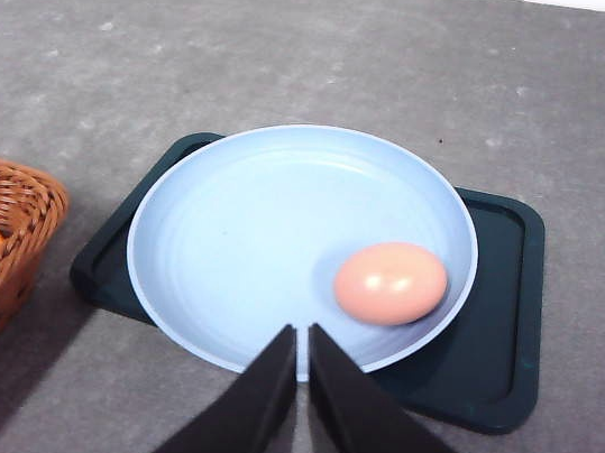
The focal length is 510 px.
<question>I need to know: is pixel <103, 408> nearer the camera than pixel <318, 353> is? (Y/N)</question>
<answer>N.</answer>
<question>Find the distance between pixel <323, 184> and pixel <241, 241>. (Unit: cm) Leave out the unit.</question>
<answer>7.3</answer>
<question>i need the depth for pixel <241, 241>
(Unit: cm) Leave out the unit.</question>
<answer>31.8</answer>
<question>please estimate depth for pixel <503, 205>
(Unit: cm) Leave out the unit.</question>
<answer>33.8</answer>
